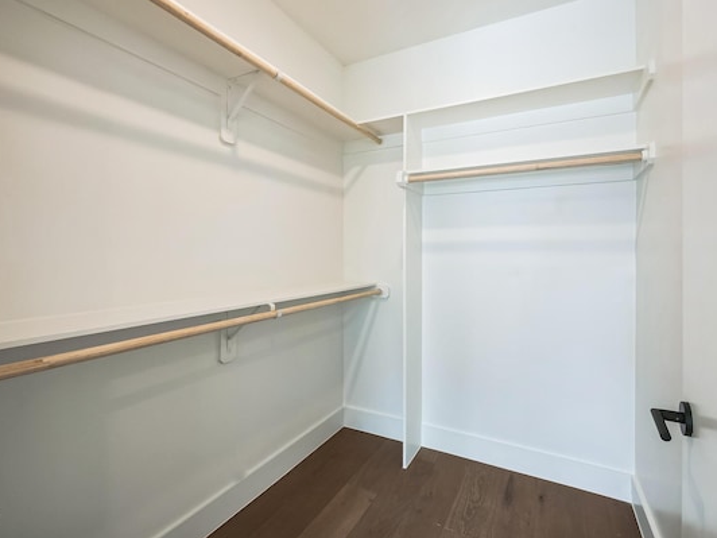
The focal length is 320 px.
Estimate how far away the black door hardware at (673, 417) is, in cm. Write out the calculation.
Opposite edges: (655, 426), (693, 417)
True span: about 10.2 cm
Apparent span = sqrt((693 - 655)^2 + (426 - 417)^2) = 39 px
Distance = focal length * true span / apparent span = 320 * 10.2 / 39 = 83.7 cm
